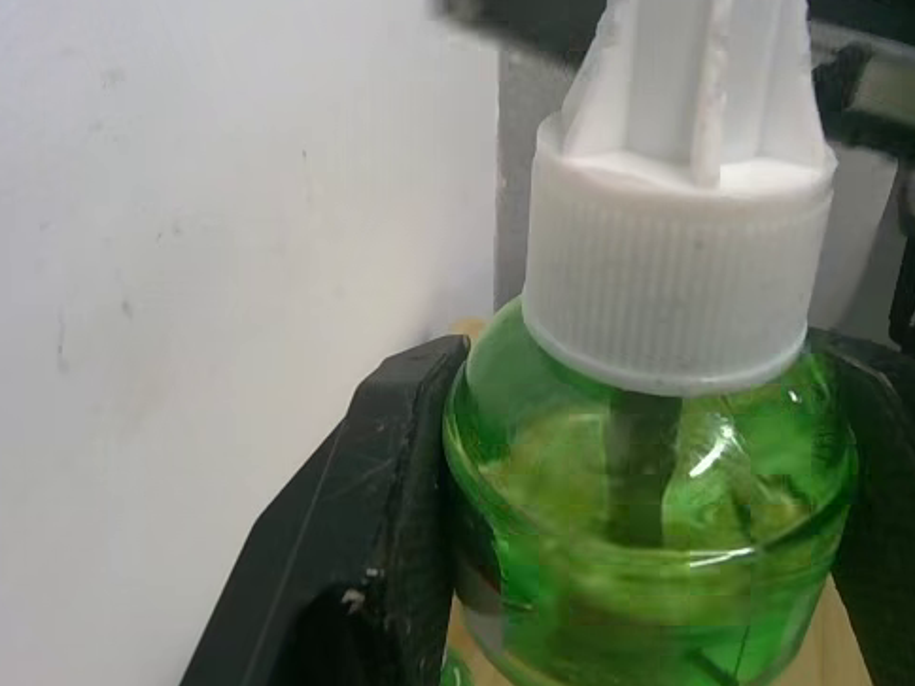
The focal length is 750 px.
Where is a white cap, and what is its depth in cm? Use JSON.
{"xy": [685, 169], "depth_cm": 5.9}
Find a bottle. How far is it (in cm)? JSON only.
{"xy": [651, 448], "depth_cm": 6.6}
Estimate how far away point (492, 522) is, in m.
0.067
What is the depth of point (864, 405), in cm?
7.3
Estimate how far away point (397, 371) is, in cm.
7.8
